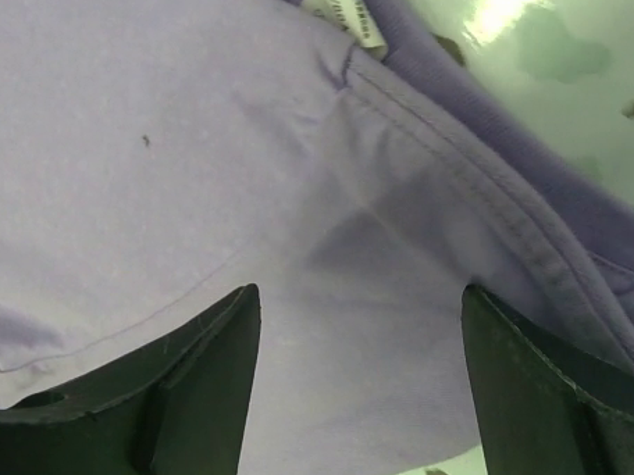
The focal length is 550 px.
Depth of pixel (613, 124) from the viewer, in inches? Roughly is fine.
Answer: About 5 inches
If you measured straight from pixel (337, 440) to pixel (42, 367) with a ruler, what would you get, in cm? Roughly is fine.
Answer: About 16 centimetres
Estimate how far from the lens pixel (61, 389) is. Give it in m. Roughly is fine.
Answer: About 0.08 metres
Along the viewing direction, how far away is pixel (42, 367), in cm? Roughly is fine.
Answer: About 27 centimetres
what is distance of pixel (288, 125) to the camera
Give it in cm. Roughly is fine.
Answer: About 15 centimetres
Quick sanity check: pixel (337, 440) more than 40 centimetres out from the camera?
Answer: No
